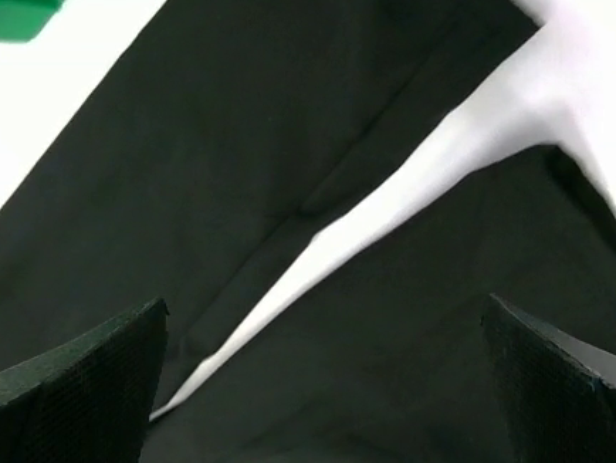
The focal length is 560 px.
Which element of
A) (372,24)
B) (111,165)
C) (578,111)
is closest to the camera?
(578,111)

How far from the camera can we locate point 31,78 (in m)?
0.366

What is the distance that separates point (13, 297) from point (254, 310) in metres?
0.205

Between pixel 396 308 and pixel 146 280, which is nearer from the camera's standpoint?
pixel 396 308

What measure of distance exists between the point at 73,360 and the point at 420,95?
0.197 m

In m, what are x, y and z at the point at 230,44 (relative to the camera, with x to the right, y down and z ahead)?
(-0.040, -0.098, 0.292)

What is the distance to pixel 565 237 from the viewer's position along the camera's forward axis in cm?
23.5

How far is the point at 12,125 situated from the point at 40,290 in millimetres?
115

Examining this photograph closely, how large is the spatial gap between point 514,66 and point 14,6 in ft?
0.889

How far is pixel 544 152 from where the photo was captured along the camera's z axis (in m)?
0.232

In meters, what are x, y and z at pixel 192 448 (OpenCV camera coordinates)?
(-0.073, 0.137, 0.353)

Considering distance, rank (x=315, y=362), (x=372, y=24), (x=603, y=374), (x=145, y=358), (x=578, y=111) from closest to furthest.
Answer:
(x=603, y=374) → (x=145, y=358) → (x=578, y=111) → (x=372, y=24) → (x=315, y=362)

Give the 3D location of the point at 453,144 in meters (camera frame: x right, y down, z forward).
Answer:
(0.067, -0.040, 0.251)

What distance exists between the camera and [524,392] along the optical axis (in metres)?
0.118

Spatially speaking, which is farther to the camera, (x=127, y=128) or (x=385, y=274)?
(x=127, y=128)

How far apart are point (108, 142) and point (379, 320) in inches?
7.74

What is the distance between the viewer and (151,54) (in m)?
0.316

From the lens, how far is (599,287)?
0.232 m

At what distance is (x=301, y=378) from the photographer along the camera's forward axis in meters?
0.308

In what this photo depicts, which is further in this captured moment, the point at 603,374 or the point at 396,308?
the point at 396,308

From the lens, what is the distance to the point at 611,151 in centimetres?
22.3

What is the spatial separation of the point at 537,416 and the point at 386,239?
0.543 ft

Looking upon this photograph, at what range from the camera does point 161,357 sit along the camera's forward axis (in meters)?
0.148
